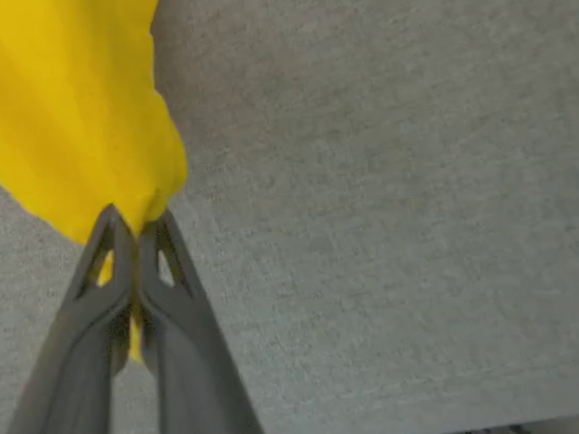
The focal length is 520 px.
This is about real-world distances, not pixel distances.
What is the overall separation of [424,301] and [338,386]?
3.3 centimetres

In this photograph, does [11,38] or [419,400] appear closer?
[11,38]

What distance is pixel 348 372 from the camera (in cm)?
15.7

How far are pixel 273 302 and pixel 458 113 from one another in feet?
0.226

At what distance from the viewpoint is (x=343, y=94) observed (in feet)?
0.473

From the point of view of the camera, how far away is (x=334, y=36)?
0.467ft

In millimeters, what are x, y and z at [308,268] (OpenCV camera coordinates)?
(4, 14, 154)

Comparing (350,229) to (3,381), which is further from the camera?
(3,381)

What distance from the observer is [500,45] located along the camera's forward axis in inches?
5.34

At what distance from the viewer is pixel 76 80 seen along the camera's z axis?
0.398ft

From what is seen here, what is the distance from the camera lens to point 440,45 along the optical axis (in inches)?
5.44

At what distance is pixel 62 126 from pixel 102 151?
0.019 meters

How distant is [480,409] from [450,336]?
19 mm

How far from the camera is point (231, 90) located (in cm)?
14.8

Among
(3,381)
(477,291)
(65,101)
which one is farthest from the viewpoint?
(3,381)

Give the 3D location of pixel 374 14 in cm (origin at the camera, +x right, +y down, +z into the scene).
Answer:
(2.2, -5.2, 14.0)

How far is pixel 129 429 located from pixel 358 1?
151mm

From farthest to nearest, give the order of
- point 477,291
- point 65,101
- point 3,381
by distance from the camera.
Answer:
point 3,381, point 477,291, point 65,101

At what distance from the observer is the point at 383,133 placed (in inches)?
5.66

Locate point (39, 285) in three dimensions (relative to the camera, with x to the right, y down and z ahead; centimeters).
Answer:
(-8.5, 2.5, 17.1)

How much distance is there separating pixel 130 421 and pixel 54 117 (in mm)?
108

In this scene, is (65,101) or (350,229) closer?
(65,101)

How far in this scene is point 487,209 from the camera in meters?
0.143
